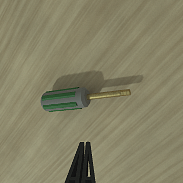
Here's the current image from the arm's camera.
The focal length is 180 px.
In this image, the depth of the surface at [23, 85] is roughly 25.4 centimetres.
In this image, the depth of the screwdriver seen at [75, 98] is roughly 20.2 centimetres.
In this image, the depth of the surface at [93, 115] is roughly 22.6 centimetres.
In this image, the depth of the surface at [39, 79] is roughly 24.2 centimetres.
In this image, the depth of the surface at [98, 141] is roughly 23.2 centimetres.
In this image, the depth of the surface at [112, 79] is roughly 20.8 centimetres.
